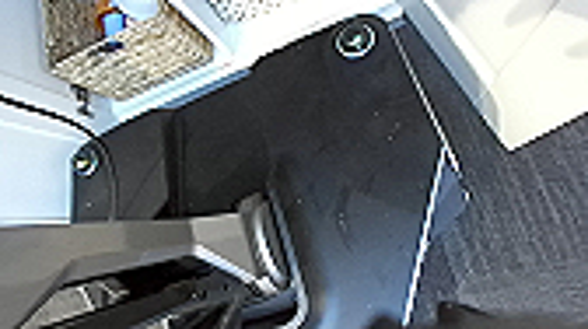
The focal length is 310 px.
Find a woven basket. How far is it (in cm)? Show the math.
Position in the image: (166, 50)
Edges: (47, 50), (211, 50)
Size in the image = 211 − 47 = 164 px
Actual size ≈ 36.7 cm
Distance from the camera = focal length × actual size / size in the image = 310 × 36.7 / 164 = 69.4 cm
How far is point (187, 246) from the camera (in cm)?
26.9
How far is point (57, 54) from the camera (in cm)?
69.2
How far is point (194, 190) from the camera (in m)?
0.531
